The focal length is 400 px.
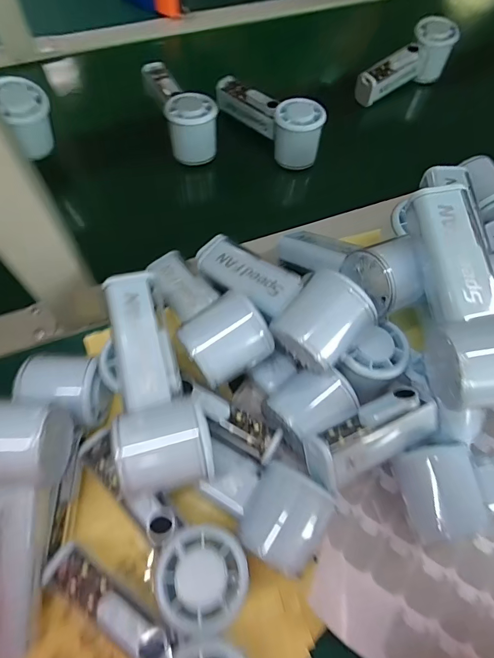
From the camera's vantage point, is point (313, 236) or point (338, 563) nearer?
point (338, 563)

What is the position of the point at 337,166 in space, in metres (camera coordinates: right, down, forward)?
(0.206, -0.371, 0.912)

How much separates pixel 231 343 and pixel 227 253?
0.303ft

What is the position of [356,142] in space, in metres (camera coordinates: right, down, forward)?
(0.236, -0.402, 0.862)

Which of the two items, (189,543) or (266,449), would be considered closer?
(189,543)

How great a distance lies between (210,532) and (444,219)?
0.26 metres

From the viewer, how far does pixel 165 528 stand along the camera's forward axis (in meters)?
0.27

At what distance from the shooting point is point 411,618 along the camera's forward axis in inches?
11.27

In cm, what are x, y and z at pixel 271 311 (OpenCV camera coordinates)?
(1.8, -1.3, 29.8)

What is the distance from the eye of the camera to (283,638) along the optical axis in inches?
11.17

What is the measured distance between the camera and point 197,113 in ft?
1.44

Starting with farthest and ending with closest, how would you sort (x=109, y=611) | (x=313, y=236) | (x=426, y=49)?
(x=426, y=49), (x=313, y=236), (x=109, y=611)

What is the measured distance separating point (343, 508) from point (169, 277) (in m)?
0.24

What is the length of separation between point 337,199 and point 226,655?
2.953 ft

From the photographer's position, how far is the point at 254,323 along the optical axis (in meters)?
0.29

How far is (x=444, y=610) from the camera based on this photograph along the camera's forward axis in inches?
11.37

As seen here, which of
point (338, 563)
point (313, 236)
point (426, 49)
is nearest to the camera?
point (338, 563)

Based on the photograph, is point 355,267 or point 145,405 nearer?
point 145,405

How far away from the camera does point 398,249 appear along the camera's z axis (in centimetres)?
30.6

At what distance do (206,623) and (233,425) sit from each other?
0.12 m

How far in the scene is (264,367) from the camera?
1.087ft

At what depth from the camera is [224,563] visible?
252 millimetres

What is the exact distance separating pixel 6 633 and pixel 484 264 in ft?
1.23
